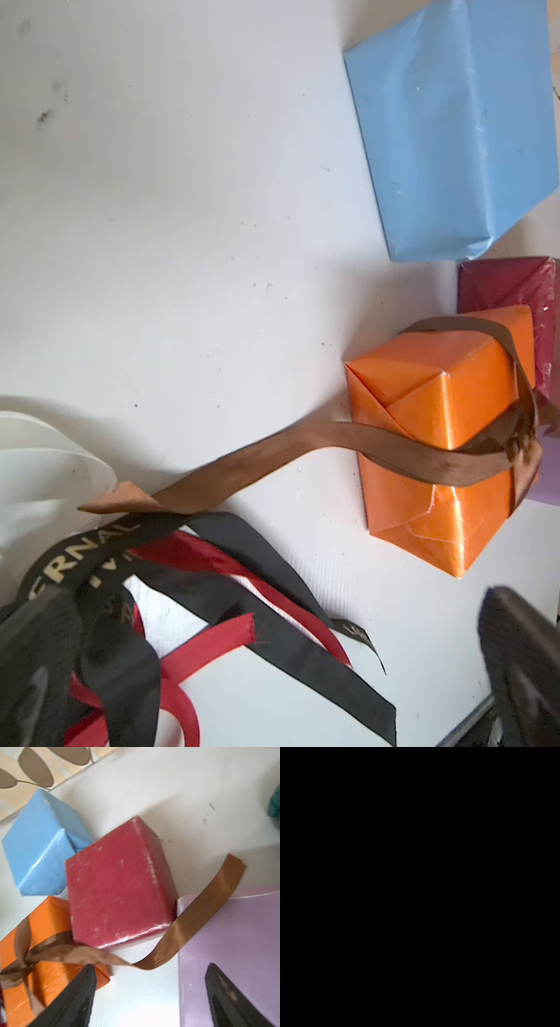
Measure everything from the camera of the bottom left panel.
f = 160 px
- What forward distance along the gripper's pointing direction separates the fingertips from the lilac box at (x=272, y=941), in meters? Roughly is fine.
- approximately 0.03 m
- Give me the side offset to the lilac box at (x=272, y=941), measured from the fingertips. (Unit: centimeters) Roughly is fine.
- 10 cm to the right
